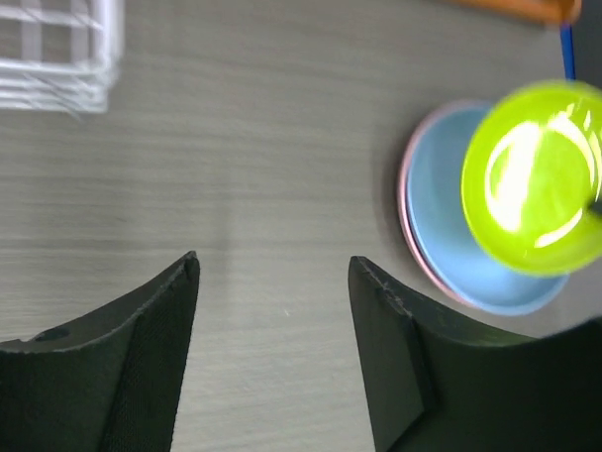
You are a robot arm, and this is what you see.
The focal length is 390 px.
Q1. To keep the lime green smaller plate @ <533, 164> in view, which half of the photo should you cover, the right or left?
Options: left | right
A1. left

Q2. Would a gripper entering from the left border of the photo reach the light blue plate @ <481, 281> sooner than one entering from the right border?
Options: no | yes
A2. no

